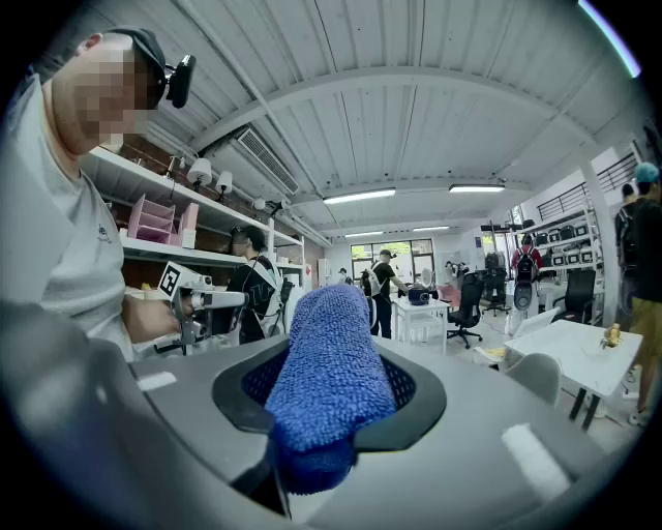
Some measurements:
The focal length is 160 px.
Relative to the camera, pixel x=462, y=163 sits at a depth of 1.85 m.
When pixel x=470, y=209 and pixel x=268, y=139 are compared by distance to the camera, the closer is pixel x=268, y=139.
The estimated depth of pixel x=393, y=166 from the camera is 2.18 m.
Weighing pixel x=437, y=205 against pixel x=396, y=163 for camera distance, the nearer is pixel x=396, y=163.
Pixel x=452, y=217 lies at roughly 3.89 m from the camera.
